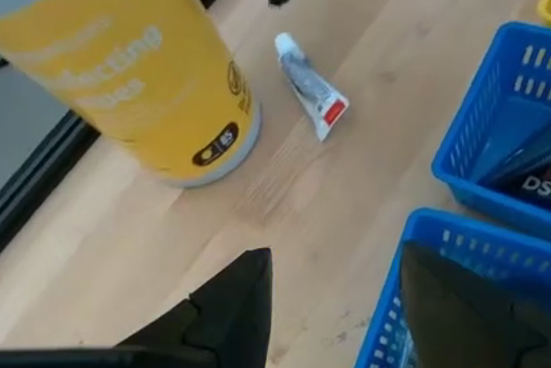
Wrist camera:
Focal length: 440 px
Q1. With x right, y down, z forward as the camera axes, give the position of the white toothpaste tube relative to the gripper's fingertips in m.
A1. (0.012, -0.077, 0.207)

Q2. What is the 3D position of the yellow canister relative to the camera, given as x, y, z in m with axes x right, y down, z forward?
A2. (-0.093, -0.077, 0.187)

